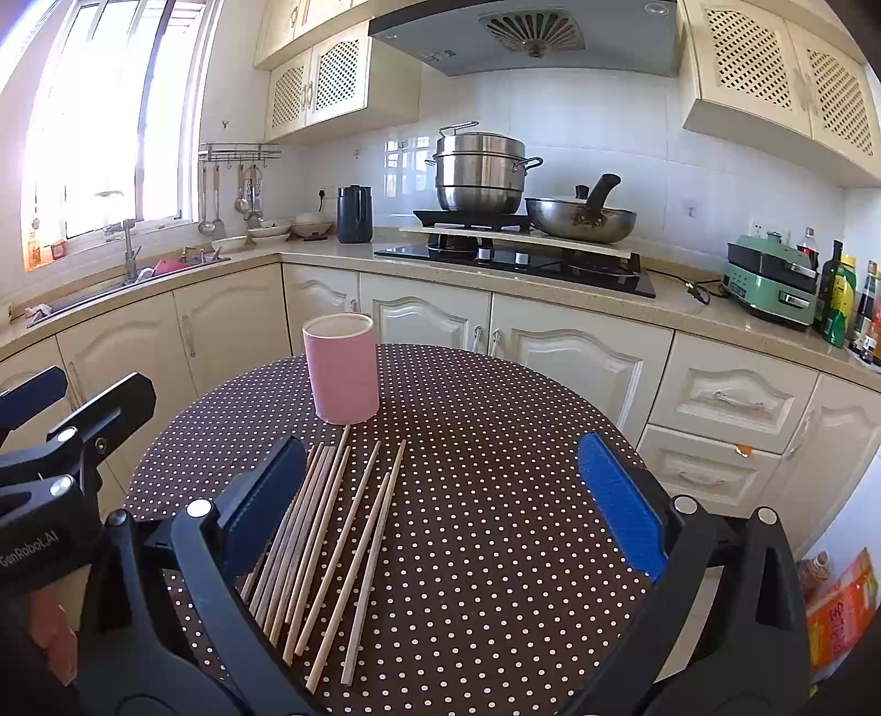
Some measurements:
Which way does the pink cup need to move relative to the camera to reach the steel pot located at (482, 142), farther or closer?

Farther

Moving the steel pot located at (482, 142) horizontally to reach the pink cup: right or left?

Left

The black kettle doesn't move. Which direction in the frame, up or down, does the pink cup have to travel to reach it?

Up

If the gripper picked up the pink cup, would it bring it closer to the camera or farther from the camera to place it at the black kettle?

Farther

Picture-wise, does getting the steel pot located at (482, 142) to the pink cup require moving it down or up?

Down

